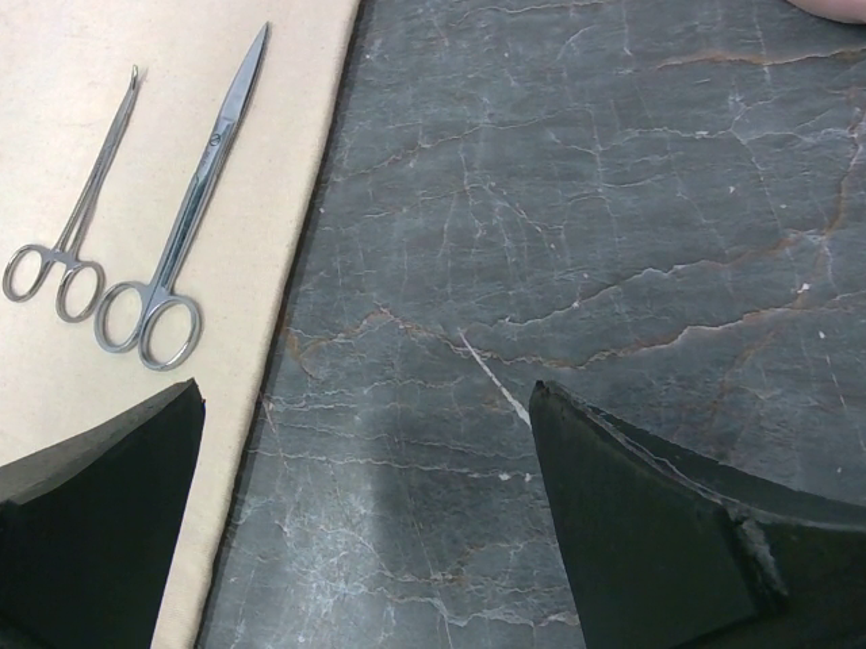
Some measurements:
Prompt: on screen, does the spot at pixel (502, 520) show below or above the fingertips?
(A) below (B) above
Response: (A)

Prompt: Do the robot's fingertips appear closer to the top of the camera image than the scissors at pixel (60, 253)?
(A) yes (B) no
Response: (B)

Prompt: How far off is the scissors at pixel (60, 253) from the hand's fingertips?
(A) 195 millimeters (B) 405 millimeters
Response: (A)

